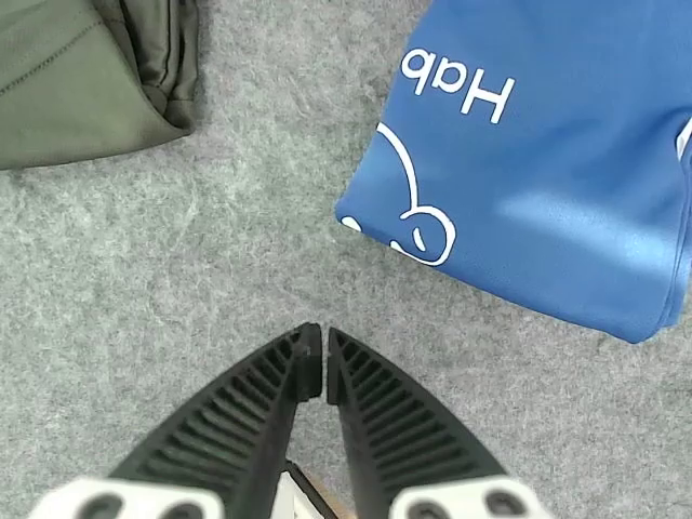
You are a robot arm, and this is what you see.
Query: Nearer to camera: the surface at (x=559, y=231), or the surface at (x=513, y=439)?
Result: That's the surface at (x=559, y=231).
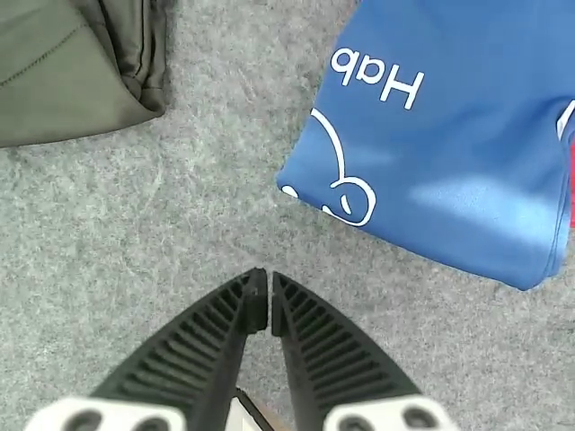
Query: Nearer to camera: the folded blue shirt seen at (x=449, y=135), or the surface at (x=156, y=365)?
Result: That's the surface at (x=156, y=365).
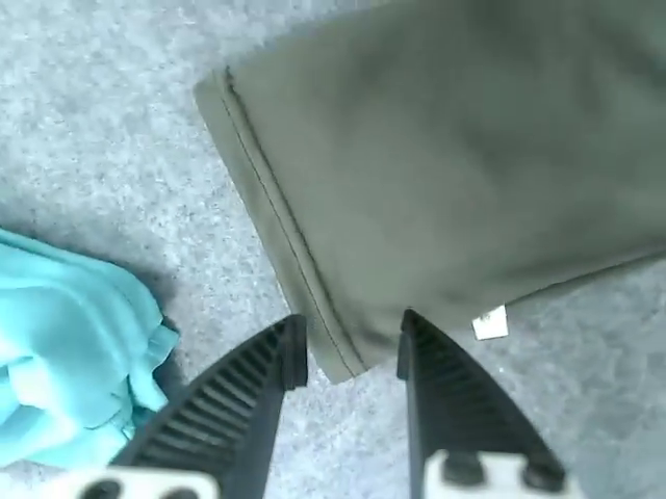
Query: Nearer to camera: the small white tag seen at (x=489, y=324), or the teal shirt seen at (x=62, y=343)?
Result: That's the teal shirt.
